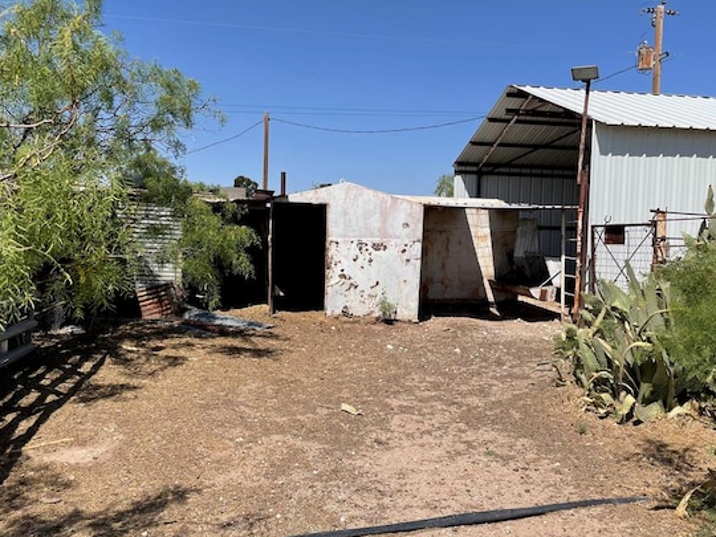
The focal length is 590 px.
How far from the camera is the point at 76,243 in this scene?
213 inches

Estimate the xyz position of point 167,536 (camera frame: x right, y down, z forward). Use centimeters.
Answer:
(-113, 160, 351)

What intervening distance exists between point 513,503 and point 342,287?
322 inches

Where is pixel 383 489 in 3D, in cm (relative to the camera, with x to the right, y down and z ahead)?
(19, 160, 427)

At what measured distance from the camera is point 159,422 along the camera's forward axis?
5580 millimetres

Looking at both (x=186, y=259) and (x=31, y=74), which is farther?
(x=186, y=259)

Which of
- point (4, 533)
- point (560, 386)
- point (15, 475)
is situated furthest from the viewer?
point (560, 386)

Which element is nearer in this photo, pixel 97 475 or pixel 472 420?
pixel 97 475

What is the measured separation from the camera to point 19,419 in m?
5.45

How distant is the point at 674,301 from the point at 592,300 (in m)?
2.47

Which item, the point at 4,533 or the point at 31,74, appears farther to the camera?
the point at 31,74

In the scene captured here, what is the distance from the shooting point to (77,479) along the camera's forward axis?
432 cm

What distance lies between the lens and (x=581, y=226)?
39.4ft

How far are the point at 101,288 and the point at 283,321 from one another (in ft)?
18.7

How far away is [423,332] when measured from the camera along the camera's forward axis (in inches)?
439

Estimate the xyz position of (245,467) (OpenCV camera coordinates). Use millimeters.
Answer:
(-880, 1561, 4626)

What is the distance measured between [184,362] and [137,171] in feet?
11.0

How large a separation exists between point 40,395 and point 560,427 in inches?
209

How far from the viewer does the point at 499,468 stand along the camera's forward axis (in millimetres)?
4736

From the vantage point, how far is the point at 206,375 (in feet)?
24.3

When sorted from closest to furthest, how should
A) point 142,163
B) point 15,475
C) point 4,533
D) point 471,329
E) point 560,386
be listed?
point 4,533 < point 15,475 < point 560,386 < point 142,163 < point 471,329

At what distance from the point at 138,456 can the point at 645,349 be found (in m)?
4.65

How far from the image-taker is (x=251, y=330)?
10796mm
